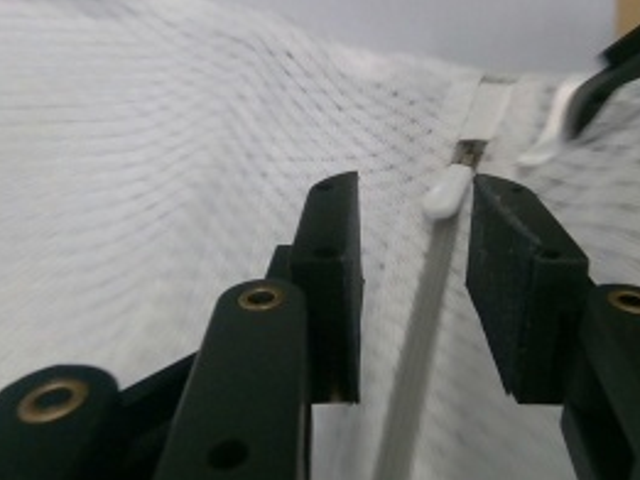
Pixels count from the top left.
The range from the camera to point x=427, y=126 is eighteen centimetres.
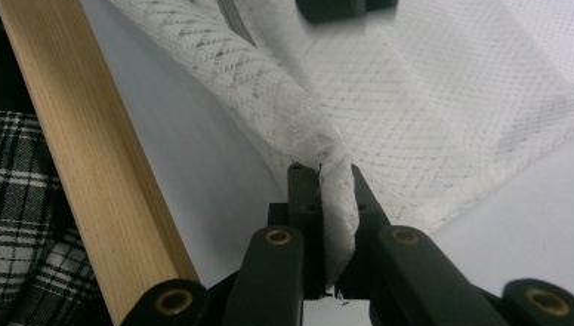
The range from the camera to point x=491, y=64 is twenty-two centimetres.
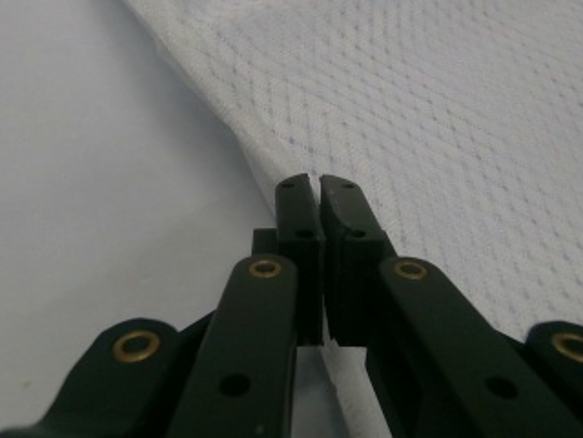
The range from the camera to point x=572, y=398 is five centimetres.
